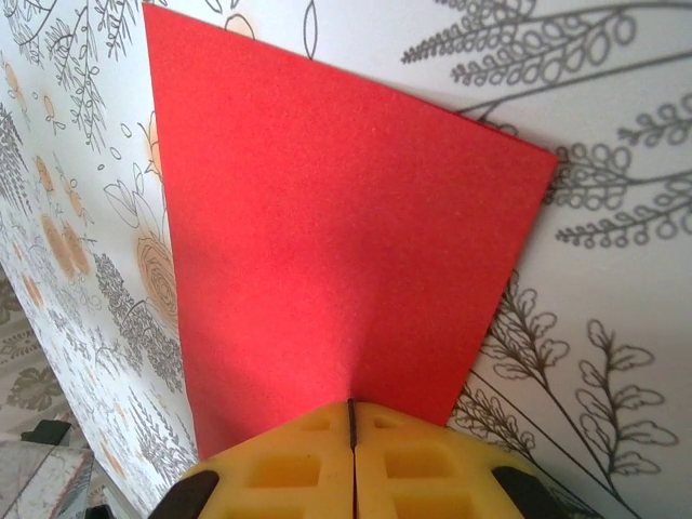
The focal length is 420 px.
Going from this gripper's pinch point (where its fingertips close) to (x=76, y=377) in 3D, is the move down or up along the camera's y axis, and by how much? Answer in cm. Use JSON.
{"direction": "down", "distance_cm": 8.1}

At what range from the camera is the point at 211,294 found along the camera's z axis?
0.12m

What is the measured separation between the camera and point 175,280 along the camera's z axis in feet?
0.46

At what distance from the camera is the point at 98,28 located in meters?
0.11

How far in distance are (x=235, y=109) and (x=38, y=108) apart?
146 mm

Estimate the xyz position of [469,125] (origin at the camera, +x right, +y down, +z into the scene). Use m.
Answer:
(0.015, -0.016, 0.052)

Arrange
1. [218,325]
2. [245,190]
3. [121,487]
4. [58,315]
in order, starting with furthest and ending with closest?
[121,487], [58,315], [218,325], [245,190]

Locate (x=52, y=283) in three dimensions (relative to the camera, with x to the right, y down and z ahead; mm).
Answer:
(-219, 18, 308)

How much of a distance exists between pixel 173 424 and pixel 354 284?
0.592ft

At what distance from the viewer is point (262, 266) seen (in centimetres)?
9.6

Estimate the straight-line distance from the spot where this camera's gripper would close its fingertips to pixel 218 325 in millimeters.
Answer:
53

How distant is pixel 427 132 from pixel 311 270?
3.8 cm

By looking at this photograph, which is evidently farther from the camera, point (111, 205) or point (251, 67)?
point (111, 205)

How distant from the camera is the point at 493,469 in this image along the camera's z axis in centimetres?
6.2

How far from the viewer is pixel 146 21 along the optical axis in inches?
3.70

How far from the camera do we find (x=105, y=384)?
309 mm

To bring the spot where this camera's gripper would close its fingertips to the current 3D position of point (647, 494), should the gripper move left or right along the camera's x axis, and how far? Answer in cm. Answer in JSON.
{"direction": "right", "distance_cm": 3.8}

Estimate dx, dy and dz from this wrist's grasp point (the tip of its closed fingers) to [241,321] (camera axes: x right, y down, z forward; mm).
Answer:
(-30, -19, 20)

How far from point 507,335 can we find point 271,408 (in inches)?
3.21

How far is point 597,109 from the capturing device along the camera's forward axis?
0.04 metres

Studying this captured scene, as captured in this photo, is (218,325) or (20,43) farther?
(20,43)

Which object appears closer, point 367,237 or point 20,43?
point 367,237

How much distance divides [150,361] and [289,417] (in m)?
0.11

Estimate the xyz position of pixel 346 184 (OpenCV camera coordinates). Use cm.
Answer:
(0.0, -1.2, 6.9)

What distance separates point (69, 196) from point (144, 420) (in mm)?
143

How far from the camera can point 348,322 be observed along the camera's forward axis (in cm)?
8.2

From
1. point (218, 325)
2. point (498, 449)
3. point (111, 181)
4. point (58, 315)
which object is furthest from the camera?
point (58, 315)
